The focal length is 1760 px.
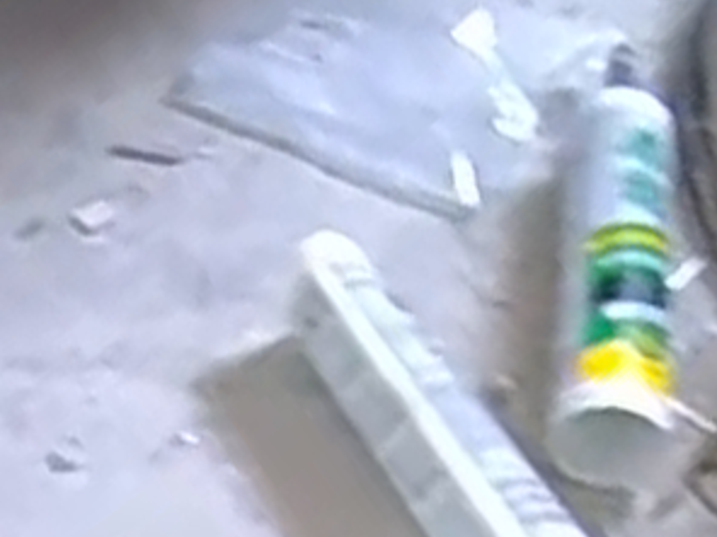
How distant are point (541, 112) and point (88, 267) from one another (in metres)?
0.246

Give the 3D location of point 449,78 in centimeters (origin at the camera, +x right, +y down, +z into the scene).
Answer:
(4.7, -9.9, 92.3)

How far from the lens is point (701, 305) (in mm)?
819

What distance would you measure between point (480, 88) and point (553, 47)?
0.168ft

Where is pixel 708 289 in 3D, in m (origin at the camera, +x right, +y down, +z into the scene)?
(0.162, 0.010, 0.825)

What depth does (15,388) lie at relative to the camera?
2.573 feet

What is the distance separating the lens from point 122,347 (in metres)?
0.803

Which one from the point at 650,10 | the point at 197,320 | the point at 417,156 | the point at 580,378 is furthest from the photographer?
the point at 650,10

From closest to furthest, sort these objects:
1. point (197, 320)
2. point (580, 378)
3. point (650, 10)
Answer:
point (580, 378)
point (197, 320)
point (650, 10)

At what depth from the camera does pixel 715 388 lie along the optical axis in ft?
2.542

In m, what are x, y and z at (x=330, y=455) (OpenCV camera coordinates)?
(-0.012, 0.080, 0.748)

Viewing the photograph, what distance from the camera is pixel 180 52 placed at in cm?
97.8

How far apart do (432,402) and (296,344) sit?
0.090 m

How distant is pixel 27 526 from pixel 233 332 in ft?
0.456

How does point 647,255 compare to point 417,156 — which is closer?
point 647,255

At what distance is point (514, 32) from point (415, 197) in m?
0.129

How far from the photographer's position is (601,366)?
2.422ft

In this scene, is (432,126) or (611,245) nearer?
(611,245)

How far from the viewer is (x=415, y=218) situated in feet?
2.849

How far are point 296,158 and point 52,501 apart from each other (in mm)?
249

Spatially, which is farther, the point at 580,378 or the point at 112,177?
the point at 112,177

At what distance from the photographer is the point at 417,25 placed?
965mm

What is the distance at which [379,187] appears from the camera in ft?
2.912
